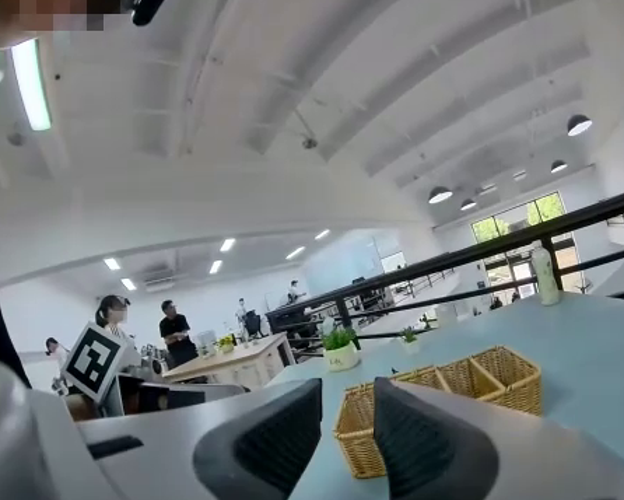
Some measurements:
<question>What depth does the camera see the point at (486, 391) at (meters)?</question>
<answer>0.214</answer>
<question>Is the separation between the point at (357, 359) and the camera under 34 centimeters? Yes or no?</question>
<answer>no</answer>
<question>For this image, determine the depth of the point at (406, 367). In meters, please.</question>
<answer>0.482</answer>
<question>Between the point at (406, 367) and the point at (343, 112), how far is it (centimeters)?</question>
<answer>387.0</answer>
